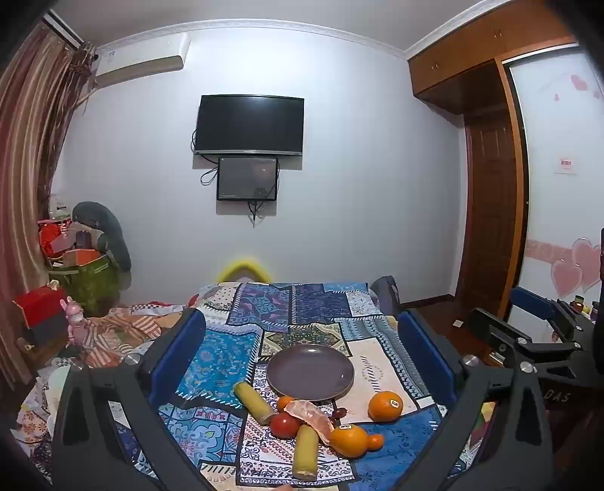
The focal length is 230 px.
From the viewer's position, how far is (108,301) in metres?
1.14

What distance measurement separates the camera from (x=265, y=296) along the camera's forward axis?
32.79 inches

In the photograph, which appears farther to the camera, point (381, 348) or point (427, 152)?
point (427, 152)

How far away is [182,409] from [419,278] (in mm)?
2133

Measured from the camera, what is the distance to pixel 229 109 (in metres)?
1.31

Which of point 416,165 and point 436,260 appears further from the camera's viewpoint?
point 436,260

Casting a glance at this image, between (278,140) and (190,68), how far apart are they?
955mm

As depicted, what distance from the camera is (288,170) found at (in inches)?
60.60

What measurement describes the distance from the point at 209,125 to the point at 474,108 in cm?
236.7

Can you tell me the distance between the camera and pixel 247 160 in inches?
54.79

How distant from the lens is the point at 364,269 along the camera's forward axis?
1.80 meters

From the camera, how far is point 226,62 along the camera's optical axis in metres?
1.28

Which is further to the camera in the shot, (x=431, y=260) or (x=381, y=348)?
(x=431, y=260)

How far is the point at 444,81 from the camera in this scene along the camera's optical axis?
1247 millimetres

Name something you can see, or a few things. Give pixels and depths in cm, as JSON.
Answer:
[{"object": "bare purple plate", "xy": [310, 372], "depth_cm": 46.9}]

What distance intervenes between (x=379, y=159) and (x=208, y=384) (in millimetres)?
1790

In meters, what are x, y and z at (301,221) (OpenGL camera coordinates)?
(-0.011, 0.157, -1.620)

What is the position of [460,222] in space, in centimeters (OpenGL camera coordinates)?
(162.4, 22.0, -198.8)
